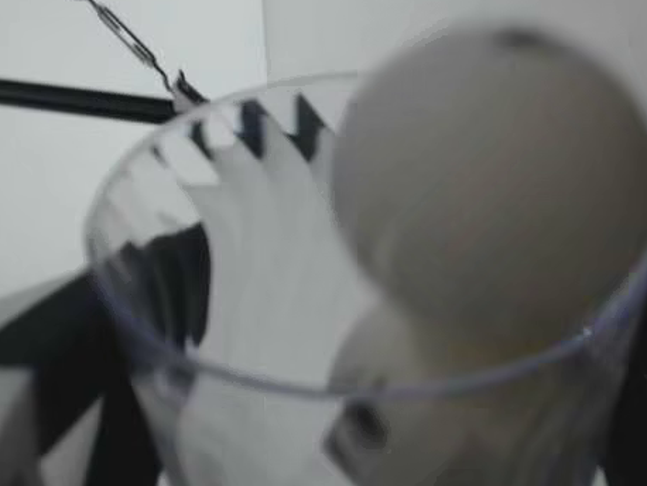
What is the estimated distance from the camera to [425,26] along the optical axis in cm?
74.8

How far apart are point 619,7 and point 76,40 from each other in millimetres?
460

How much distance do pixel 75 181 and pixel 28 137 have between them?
5.6 cm

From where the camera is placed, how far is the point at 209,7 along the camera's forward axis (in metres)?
0.748

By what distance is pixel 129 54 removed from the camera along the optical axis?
0.774 metres

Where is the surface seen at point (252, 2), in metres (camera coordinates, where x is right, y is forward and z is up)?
(-0.059, 0.743, 0.200)

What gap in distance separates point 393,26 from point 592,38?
169 millimetres

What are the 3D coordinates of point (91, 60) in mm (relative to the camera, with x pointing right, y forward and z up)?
(-200, 784, 158)

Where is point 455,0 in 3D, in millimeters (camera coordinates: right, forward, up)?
(109, 737, 202)

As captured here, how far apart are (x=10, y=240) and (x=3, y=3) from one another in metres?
0.222

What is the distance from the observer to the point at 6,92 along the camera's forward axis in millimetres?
819

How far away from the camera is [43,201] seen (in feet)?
2.781

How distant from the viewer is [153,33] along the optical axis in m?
0.761

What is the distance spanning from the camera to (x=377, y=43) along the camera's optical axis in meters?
0.756

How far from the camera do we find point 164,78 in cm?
76.0

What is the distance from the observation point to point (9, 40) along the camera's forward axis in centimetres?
78.9

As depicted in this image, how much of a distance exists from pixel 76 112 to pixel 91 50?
2.33 inches
